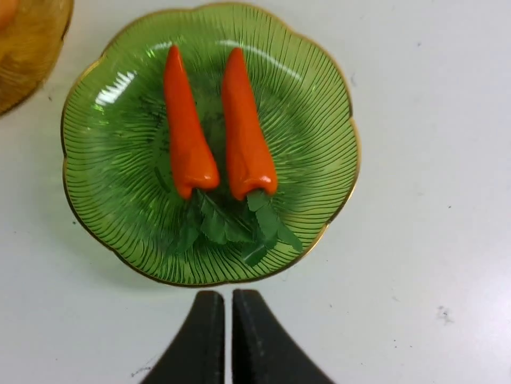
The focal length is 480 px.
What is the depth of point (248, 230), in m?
0.39
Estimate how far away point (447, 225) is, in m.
0.42
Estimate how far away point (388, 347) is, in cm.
39.9
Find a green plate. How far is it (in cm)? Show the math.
Pixel: (128, 206)
Opposite edges: (64, 162), (355, 127)
Size in pixels = sqrt((355 - 64)^2 + (162 - 127)^2) = 293 px
Physical size: about 24.6 cm
Distance = focal length * physical size / size in pixels = 480 * 24.6 / 293 = 40.3 cm
